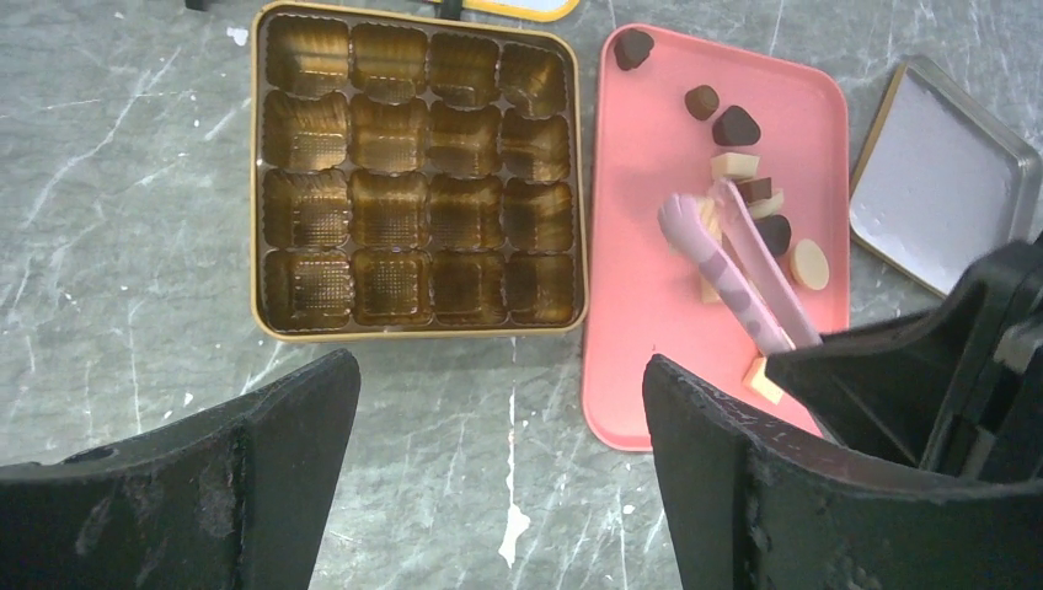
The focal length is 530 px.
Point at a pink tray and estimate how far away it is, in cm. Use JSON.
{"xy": [640, 307], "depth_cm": 37.9}
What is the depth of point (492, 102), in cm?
30.8
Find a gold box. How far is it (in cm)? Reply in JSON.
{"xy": [418, 331], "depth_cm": 28.4}
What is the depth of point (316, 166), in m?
0.32
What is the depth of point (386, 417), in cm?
32.9
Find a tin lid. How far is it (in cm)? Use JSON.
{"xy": [947, 172], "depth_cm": 47.6}
